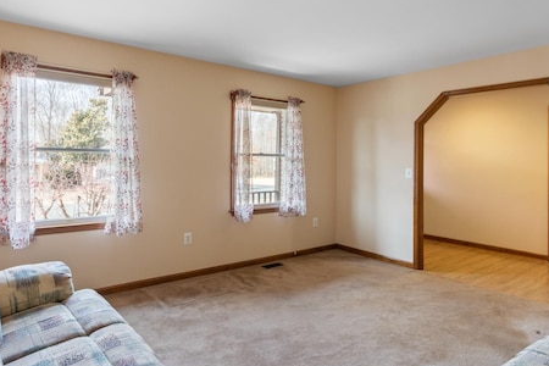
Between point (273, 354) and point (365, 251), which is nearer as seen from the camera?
point (273, 354)

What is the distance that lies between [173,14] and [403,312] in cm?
315

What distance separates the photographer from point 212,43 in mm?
3374

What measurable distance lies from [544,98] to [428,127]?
5.38 feet

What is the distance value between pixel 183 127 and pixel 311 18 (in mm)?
1775

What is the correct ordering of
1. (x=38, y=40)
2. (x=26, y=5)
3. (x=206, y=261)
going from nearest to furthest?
(x=26, y=5)
(x=38, y=40)
(x=206, y=261)

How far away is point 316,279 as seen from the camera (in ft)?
13.5

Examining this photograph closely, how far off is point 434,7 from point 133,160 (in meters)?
2.85

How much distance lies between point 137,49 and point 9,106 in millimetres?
1305

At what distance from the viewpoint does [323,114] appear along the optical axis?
5.37 metres

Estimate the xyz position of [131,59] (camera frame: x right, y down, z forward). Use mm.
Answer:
(-1445, -1247, 3442)

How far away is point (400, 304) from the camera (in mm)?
3488

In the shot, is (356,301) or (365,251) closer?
(356,301)

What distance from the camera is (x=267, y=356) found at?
2487 mm

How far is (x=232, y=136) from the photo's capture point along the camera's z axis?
4273 mm

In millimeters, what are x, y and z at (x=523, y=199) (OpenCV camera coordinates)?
(3565, 219, 5536)

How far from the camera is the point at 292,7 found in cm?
265

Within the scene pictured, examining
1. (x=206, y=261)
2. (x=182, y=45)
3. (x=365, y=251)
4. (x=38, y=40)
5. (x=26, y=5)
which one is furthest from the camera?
(x=365, y=251)

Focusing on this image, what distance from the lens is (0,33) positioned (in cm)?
273

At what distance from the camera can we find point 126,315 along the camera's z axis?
2979mm

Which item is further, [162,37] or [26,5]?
[162,37]

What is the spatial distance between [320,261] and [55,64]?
3.78 metres

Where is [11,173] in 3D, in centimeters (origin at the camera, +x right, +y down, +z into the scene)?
(-214, -8, 275)
